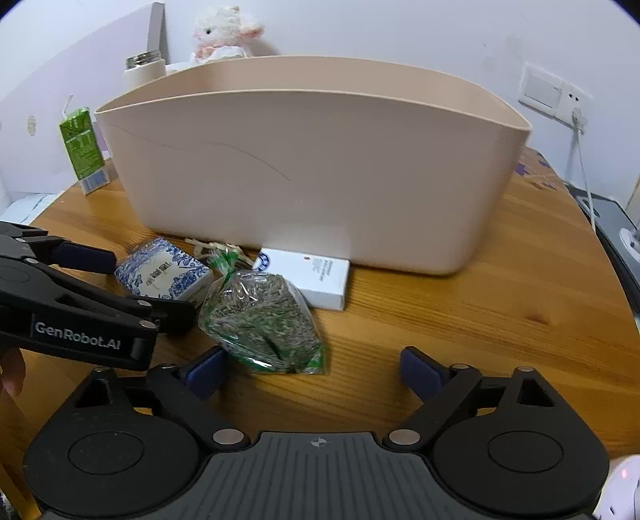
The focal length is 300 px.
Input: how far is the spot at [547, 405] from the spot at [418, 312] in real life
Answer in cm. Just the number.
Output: 11.9
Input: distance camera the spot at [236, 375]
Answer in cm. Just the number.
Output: 14.9
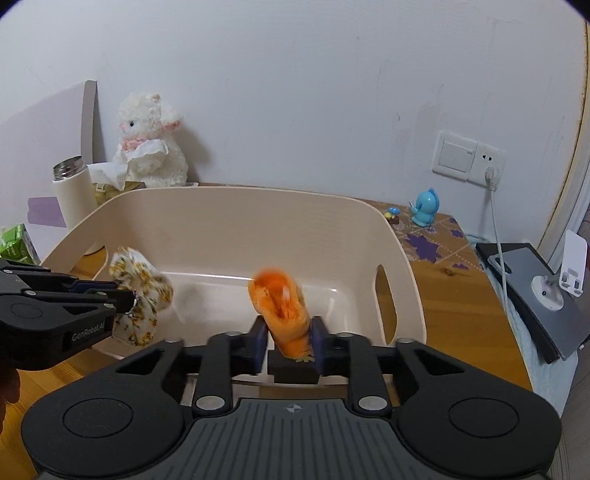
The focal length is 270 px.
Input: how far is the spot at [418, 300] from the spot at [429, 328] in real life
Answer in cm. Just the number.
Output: 16.5
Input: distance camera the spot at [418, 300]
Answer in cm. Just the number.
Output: 15.7
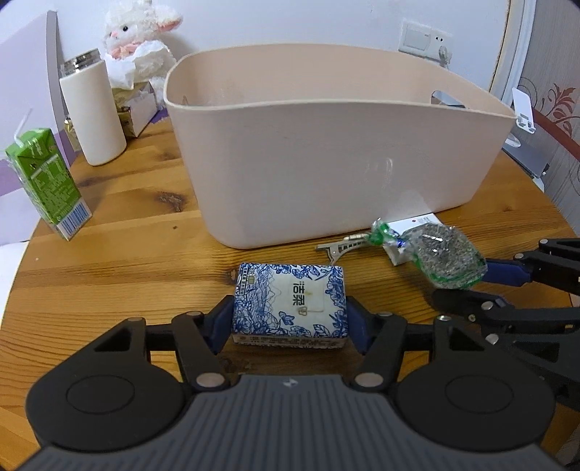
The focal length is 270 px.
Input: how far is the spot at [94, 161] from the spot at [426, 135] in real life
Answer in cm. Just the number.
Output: 37.3
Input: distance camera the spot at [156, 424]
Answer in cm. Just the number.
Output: 4.0
